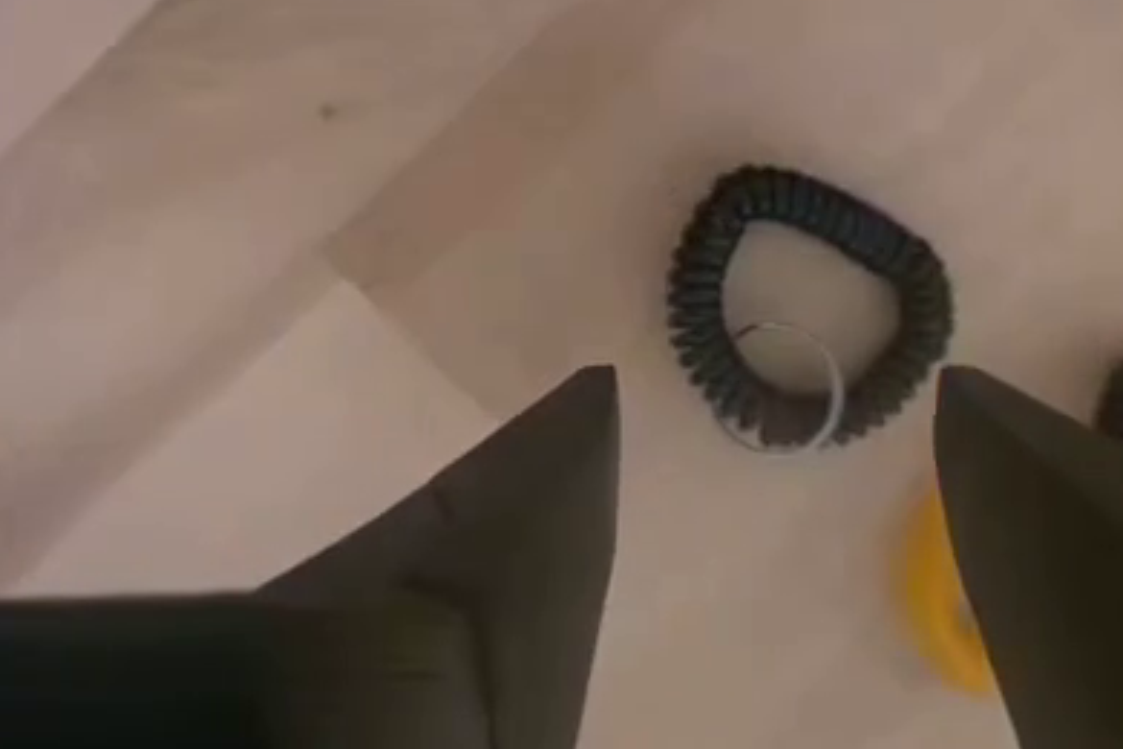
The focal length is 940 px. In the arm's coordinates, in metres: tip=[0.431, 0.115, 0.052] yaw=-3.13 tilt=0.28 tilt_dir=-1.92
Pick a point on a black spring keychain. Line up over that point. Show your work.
Black spring keychain: at (793, 419)
Where the gripper would land: (724, 329)
Error right in the picture ~ 0.013 m
Error up in the picture ~ -0.017 m
Picture right, in the arm's axes = (cos(yaw), sin(yaw)) = (cos(-3.13), sin(-3.13)) = (-1.000, -0.012)
Picture up, in the arm's axes = (-sin(yaw), cos(yaw)) = (0.012, -1.000)
Move = error right * picture right + error up * picture up = 0.013 * (-1.000, -0.012) + (-0.017) * (0.012, -1.000) = (-0.013, 0.017) m
Goal = tip + move = (0.431, 0.115) + (-0.013, 0.017) = (0.418, 0.132) m
Length of the move = sqrt((-0.013)**2 + 0.017**2) = 0.021 m
Lined up to begin with (within 0.02 m)? 0.021 >= 0.02, so no
